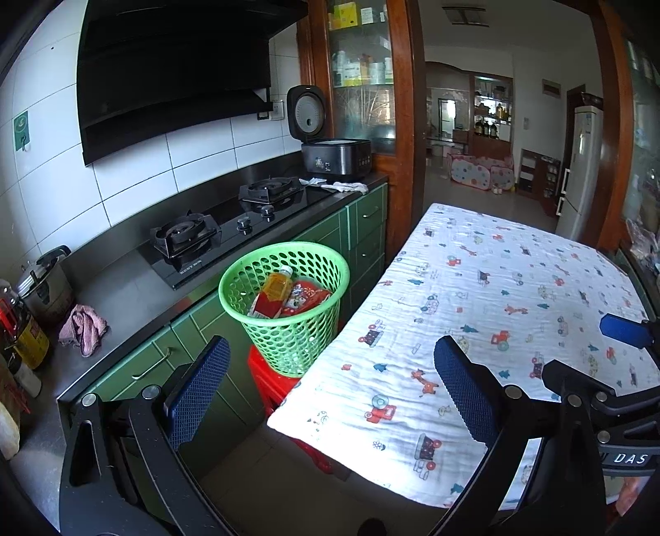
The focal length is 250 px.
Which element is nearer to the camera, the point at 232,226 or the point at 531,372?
the point at 531,372

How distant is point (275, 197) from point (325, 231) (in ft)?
0.814

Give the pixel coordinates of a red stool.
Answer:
(272, 384)

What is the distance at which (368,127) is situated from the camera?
126.2cm

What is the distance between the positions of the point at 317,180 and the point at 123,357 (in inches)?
40.97

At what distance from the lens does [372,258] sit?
4.477 feet

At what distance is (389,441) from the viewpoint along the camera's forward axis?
0.240 m

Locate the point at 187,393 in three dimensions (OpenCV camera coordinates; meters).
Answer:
(-0.050, 0.044, 0.070)

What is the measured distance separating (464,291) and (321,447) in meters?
0.374

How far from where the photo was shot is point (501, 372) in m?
0.292

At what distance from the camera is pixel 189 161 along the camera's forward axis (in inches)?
35.06

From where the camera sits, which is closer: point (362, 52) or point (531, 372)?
point (531, 372)

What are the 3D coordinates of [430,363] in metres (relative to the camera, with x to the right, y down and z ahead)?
(0.140, 0.139, 0.330)

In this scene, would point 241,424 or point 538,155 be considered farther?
point 538,155

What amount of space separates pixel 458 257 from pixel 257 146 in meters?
1.085

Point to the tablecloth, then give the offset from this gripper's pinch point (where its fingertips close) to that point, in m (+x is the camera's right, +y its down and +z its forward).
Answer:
(515,310), offset (0.346, 0.048, 0.254)

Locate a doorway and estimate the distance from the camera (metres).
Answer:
(474, 165), 3.354 metres

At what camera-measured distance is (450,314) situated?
404 millimetres

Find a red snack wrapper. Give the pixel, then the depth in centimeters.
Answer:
(307, 296), 57.8 centimeters

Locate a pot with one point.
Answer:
(45, 283)

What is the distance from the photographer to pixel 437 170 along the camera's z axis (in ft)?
13.921

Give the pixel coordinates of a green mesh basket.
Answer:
(288, 330)

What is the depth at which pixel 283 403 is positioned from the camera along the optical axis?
30.1cm
